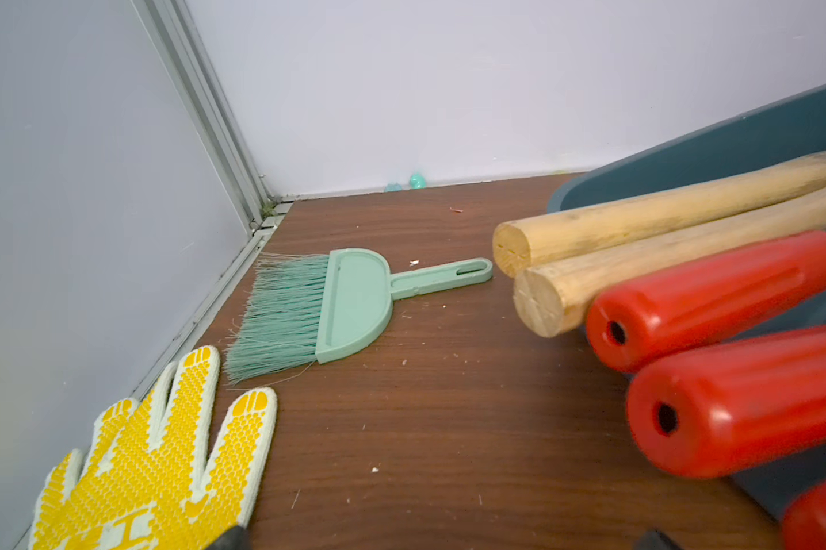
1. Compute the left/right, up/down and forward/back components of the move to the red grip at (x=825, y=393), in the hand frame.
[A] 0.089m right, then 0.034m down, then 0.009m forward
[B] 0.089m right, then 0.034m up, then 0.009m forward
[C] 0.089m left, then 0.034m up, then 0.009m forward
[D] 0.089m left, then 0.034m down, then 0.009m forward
B
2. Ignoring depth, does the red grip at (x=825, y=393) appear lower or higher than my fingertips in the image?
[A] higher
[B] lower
A
